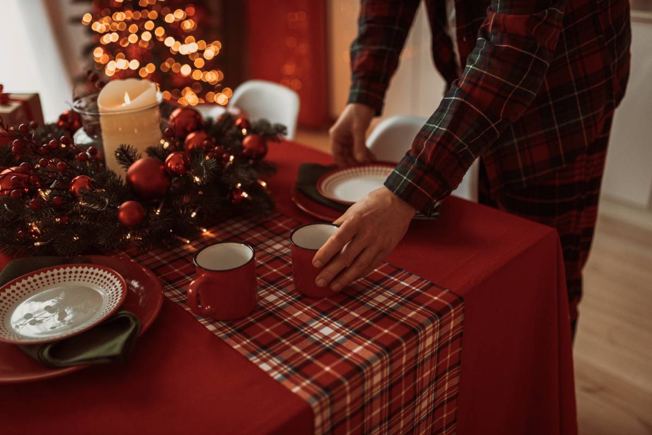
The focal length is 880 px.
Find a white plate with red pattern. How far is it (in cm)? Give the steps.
Position in the image: (353, 182)
Opposite edges: (317, 191), (395, 166)
Size in pixels = sqrt((395 - 317)**2 + (191 - 166)**2) = 82 px
True size ~ 13.2 cm
Distance = focal length * true size / size in pixels = 880 * 13.2 / 82 = 141.7 cm
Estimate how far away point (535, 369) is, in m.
1.324
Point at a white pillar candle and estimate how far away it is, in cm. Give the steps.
Position in the image: (128, 117)
Opposite edges: (119, 175), (135, 78)
Size in pixels = sqrt((135 - 119)**2 + (175 - 78)**2) = 98 px
True size ~ 14.9 cm
Distance = focal length * true size / size in pixels = 880 * 14.9 / 98 = 133.8 cm
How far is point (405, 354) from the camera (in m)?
1.077
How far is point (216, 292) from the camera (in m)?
1.096
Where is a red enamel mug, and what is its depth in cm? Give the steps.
Position in the image: (224, 281)
Opposite edges: (214, 318), (234, 242)
Size in pixels = sqrt((234 - 214)**2 + (318 - 242)**2) = 79 px
True size ~ 9.9 cm
Distance = focal length * true size / size in pixels = 880 * 9.9 / 79 = 110.3 cm
